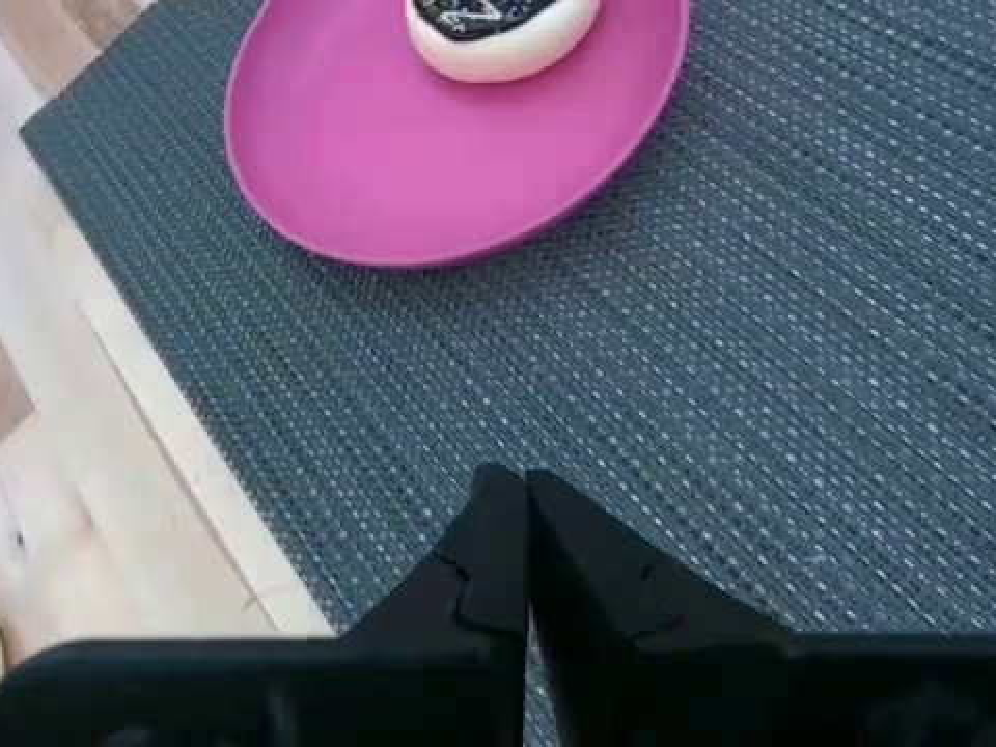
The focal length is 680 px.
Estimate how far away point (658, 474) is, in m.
0.22
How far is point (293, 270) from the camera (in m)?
0.29
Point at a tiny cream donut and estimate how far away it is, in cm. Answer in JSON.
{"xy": [486, 40], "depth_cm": 25.9}
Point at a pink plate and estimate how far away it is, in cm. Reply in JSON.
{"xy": [403, 167], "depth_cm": 28.5}
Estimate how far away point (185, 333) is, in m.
0.30
